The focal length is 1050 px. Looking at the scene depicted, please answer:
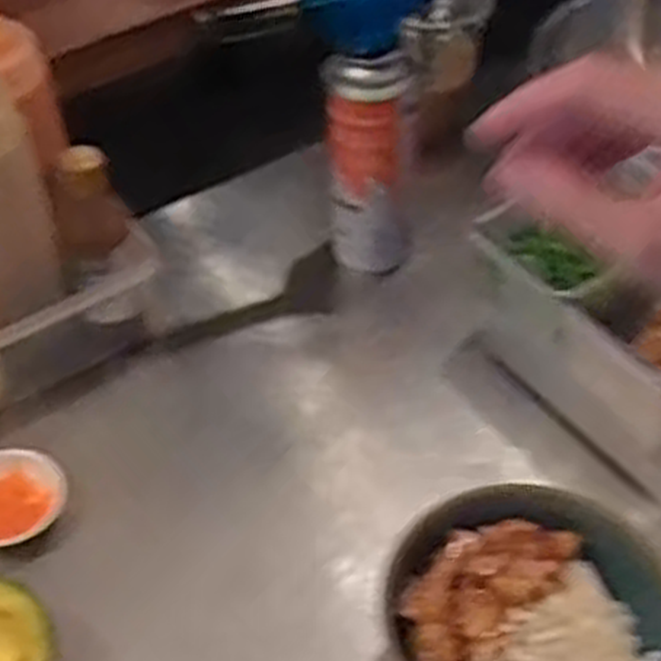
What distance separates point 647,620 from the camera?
58.2 centimetres

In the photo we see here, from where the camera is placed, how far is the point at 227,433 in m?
0.712

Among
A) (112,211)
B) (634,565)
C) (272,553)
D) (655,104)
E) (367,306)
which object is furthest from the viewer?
(367,306)

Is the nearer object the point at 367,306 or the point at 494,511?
the point at 494,511

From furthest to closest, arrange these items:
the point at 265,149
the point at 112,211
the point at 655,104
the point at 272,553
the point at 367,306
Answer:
the point at 265,149, the point at 367,306, the point at 112,211, the point at 272,553, the point at 655,104

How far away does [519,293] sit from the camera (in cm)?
70.6

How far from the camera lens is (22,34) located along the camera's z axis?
0.684m

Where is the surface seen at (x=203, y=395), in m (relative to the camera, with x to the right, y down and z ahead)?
(-0.091, 0.046, 0.741)

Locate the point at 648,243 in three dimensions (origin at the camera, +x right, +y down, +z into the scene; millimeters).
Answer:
(107, -29, 367)

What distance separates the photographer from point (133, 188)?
4.748 ft

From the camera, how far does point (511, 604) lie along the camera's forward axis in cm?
56.3

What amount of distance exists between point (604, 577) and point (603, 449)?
0.438ft

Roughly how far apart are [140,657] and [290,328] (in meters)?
0.295

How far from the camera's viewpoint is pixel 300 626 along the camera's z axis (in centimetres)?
63.4

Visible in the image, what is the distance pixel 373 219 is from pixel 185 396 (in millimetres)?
194

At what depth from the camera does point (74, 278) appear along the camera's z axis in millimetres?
742

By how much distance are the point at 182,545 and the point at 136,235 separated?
0.772ft

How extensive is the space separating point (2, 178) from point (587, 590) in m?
0.435

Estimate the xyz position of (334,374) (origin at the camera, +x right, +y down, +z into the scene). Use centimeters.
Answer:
(0.2, 3.1, 72.5)

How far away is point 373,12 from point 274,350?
246 millimetres

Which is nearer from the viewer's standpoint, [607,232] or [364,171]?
[607,232]

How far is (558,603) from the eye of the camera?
0.567 metres
